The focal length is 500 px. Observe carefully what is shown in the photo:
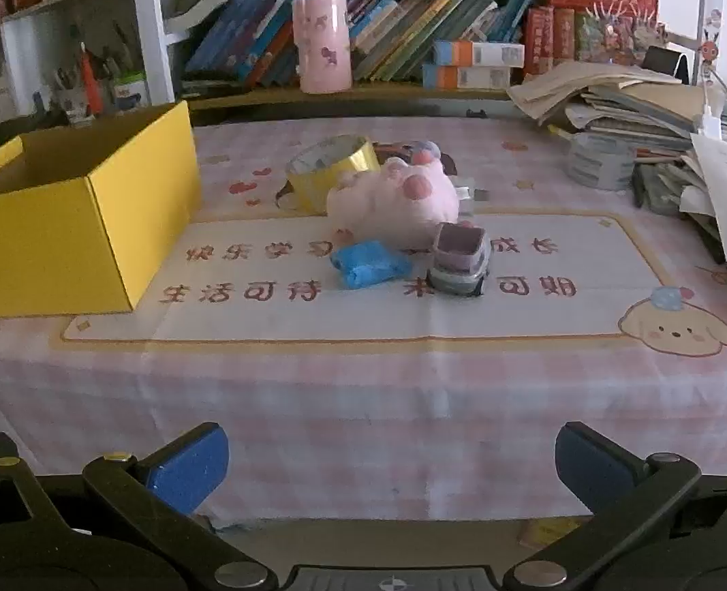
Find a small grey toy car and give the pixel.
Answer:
(460, 261)

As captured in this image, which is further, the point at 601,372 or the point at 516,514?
the point at 516,514

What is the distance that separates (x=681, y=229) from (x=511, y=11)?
0.520m

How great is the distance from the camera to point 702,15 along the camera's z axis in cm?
60.9

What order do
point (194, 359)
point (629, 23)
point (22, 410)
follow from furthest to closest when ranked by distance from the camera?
point (629, 23)
point (22, 410)
point (194, 359)

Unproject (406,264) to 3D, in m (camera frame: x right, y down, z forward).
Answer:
(0.033, -0.025, 0.397)

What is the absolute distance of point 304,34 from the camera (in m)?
0.741

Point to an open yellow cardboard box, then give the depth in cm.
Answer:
(60, 234), 33.7 cm

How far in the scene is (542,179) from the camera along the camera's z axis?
56.0cm

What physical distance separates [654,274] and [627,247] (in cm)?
4.8

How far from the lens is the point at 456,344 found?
0.334 metres

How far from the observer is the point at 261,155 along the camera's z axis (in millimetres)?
666

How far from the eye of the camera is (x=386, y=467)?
356 mm

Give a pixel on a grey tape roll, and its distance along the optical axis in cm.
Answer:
[602, 161], 52.1 cm

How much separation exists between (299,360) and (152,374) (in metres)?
0.105

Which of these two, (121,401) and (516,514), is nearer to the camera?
(121,401)

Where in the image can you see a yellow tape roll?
(334, 169)

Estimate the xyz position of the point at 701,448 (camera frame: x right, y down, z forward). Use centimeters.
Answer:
(25.1, 11.4, 30.7)

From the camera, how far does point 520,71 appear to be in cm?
78.6

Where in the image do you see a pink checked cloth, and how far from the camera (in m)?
[408,398], 0.314 m

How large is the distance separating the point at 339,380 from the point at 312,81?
2.041 feet

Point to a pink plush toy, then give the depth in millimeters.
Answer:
[394, 200], 390 millimeters

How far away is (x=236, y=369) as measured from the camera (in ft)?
1.073
